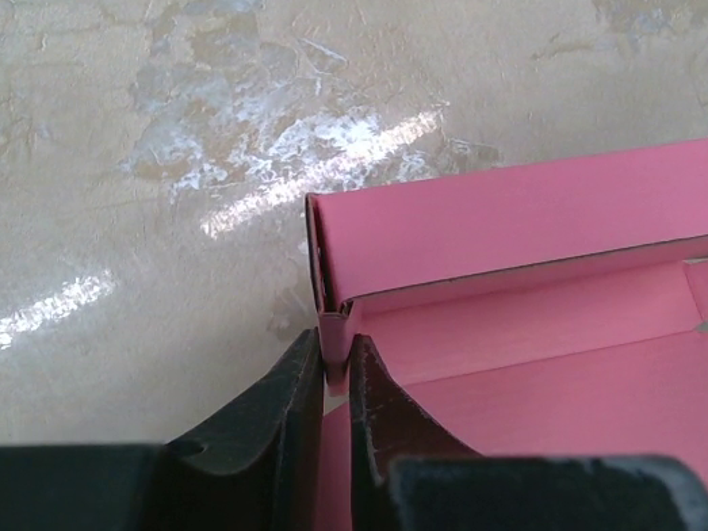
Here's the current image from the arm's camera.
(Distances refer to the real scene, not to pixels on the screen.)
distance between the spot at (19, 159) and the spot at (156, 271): 6.4cm.
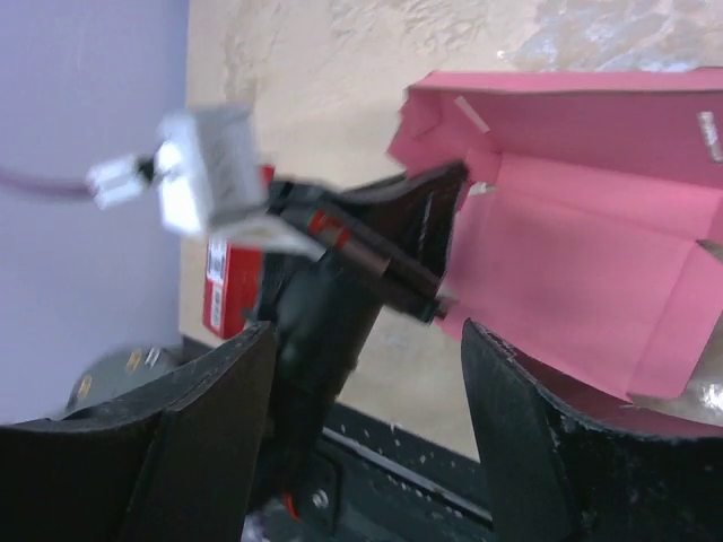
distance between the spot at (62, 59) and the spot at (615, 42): 60.2cm.
